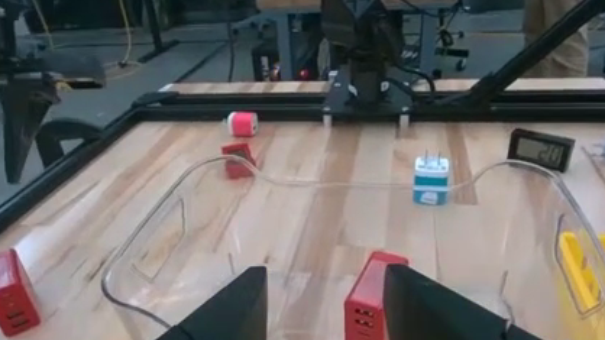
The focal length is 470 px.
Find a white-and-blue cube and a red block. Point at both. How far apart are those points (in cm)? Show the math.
White-and-blue cube: at (432, 165), depth ≈ 47.5 cm
Red block: at (364, 308), depth ≈ 30.7 cm
Gap across the image ≈ 14.4 cm
Depth gap = 47.5 − 30.7 = 16.8 cm
Total distance = √(gap across the image² + depth gap²) = √(14.4² + 16.8²) = 22.1 cm
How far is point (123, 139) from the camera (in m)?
0.718
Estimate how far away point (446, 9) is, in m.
1.903
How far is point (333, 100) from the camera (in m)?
0.702
